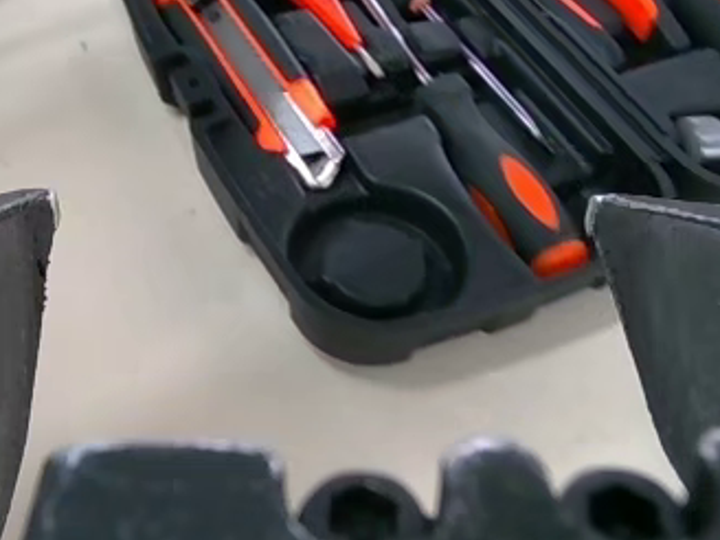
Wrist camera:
How far away from the viewer does the point at column 170, row 148 sit, in centimeters? -> About 31.3 centimetres.
Distance of the point at column 376, row 279 from the lens, in centimeters? -> About 27.0 centimetres.
If I drew a straight line from the point at column 187, row 12 to the point at column 642, row 325, how long would it be, in centimeters? -> About 27.9 centimetres.
Report the depth value at the point at column 216, row 77. Report lengths in centimeters. -> About 31.5 centimetres.
Tell me how far into the scene the point at column 187, row 12 sits, measured from the camera. Report lengths in centimeters. -> About 33.3 centimetres.
